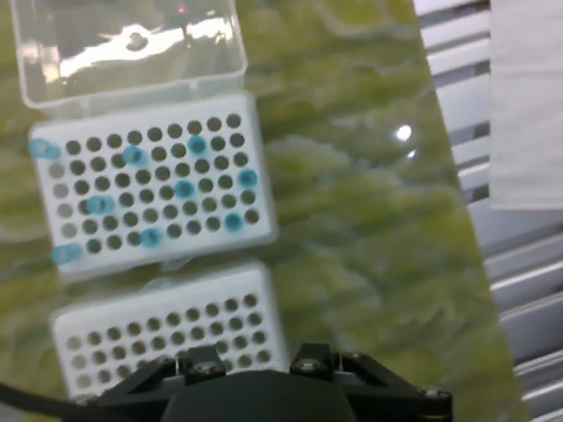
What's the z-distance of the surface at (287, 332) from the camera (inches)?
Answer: 13.5 inches
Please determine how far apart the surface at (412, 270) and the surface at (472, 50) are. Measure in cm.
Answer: 14.8 centimetres
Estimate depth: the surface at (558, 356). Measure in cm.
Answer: 36.3 centimetres
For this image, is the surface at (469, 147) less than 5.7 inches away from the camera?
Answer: no
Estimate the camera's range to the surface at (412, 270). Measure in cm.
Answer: 34.8 centimetres
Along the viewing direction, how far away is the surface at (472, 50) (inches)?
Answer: 13.7 inches
